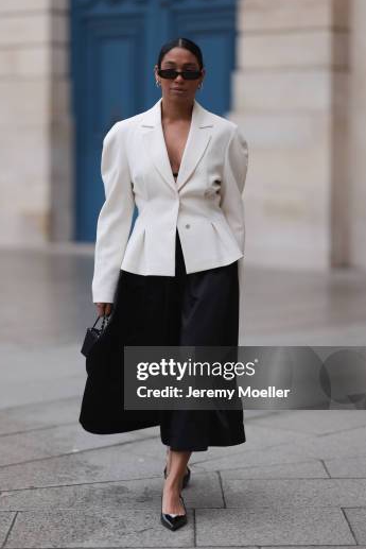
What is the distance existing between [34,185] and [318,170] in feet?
13.3

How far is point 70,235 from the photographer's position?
609 inches

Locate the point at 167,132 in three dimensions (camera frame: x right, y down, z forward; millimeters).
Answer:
(-61, -547, 5068)

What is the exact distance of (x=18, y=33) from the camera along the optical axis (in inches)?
607

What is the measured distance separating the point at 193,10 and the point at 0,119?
2911 mm

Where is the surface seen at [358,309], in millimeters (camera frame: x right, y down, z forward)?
(1365, 273, 10284)

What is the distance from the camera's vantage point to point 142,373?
5.01 meters

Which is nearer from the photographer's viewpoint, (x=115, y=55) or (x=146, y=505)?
(x=146, y=505)

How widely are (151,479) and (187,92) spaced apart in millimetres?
1640

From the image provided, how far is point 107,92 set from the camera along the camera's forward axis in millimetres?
14995

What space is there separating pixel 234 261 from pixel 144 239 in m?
0.35

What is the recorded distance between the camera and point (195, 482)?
5.47m

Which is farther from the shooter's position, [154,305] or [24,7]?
[24,7]

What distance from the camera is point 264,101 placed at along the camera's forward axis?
13.0m

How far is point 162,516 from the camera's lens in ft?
16.0

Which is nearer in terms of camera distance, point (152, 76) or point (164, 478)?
point (164, 478)

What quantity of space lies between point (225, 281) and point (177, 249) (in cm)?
22

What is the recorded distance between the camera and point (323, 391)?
23.9 feet

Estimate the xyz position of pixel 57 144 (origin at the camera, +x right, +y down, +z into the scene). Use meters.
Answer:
(-1.45, -1.50, 15.24)

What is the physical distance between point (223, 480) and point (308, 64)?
7.82m

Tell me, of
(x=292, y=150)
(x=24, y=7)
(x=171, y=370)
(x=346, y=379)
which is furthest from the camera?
(x=24, y=7)

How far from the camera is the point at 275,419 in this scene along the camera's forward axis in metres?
6.74

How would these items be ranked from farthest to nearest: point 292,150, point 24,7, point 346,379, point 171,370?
point 24,7 → point 292,150 → point 346,379 → point 171,370
